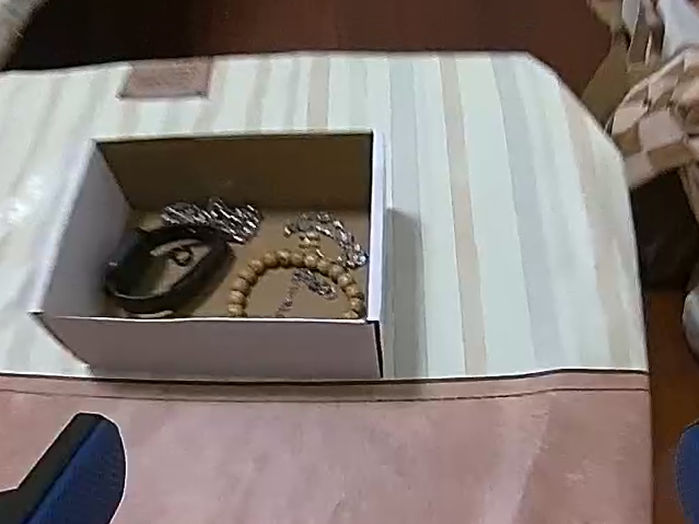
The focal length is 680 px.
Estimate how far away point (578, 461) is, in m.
0.337
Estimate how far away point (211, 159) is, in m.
0.392
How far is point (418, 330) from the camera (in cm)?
38.4
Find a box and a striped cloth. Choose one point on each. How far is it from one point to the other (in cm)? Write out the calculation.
Box: at (291, 174), depth ≈ 40.4 cm
Striped cloth: at (510, 263), depth ≈ 40.8 cm
Offset across the image ≈ 14.3 cm
Depth offset = 40.8 - 40.4 = 0.4 cm
Total distance = √(offset across the image² + depth offset²) = √(14.3² + 0.4²) = 14.3 cm
